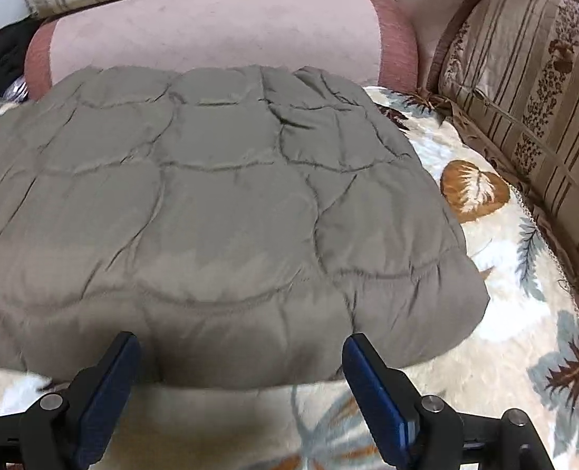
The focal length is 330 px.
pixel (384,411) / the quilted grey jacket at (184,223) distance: 0.135 meters
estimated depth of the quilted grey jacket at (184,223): 0.169 meters
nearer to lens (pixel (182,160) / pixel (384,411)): pixel (384,411)
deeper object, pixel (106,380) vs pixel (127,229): pixel (127,229)
